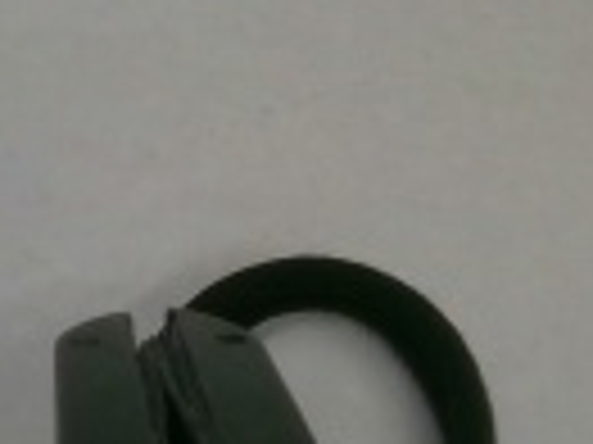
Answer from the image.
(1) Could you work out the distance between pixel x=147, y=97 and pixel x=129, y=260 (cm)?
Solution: 2.7 centimetres
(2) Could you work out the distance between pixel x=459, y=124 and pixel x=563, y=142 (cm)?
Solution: 1.5 centimetres
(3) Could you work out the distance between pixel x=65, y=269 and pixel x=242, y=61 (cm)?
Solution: 4.4 centimetres
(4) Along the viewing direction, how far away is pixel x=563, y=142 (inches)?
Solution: 6.2 inches
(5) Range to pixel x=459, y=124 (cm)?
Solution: 15.5 centimetres
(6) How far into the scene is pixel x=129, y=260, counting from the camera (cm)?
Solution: 12.8 centimetres
